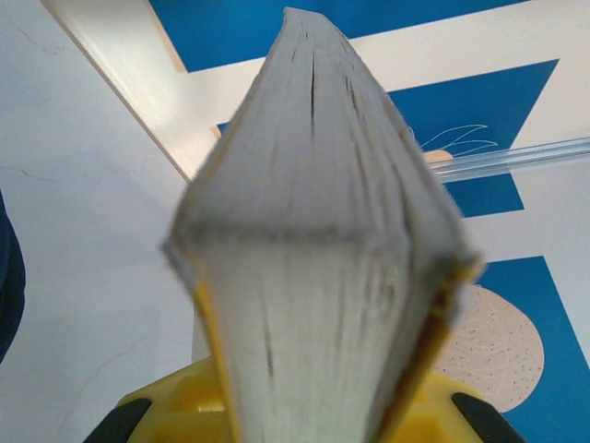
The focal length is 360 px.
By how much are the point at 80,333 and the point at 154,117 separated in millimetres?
397

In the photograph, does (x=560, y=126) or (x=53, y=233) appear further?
(x=560, y=126)

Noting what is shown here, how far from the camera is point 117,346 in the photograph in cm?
50.4

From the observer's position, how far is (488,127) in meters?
0.774

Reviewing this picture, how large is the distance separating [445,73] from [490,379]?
22.46 inches

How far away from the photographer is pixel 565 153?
0.840 m

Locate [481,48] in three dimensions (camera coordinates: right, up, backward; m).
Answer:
(0.305, 0.280, -0.588)

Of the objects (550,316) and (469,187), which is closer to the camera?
(550,316)

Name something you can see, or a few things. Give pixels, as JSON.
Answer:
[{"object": "yellow book", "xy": [312, 258]}]

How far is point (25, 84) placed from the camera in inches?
16.21

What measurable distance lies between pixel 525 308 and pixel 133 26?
33.59 inches

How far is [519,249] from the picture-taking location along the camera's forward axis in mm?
777

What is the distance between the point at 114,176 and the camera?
0.559 meters

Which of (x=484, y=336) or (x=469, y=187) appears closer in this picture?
(x=484, y=336)

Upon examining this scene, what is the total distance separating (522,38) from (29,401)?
81.5 cm

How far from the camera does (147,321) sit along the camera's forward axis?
58.5 cm

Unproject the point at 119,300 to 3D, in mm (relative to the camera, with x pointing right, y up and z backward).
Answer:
(-257, -118, -523)

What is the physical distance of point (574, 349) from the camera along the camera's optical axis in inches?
26.64
